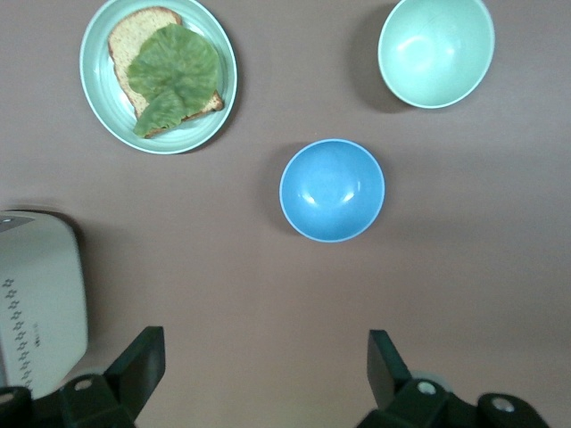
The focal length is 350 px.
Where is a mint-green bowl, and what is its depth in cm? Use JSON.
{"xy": [434, 42], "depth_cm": 44.1}
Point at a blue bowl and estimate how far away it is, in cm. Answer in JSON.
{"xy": [332, 186], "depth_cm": 49.4}
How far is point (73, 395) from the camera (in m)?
0.100
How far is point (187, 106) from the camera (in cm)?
43.7
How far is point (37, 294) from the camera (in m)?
0.421
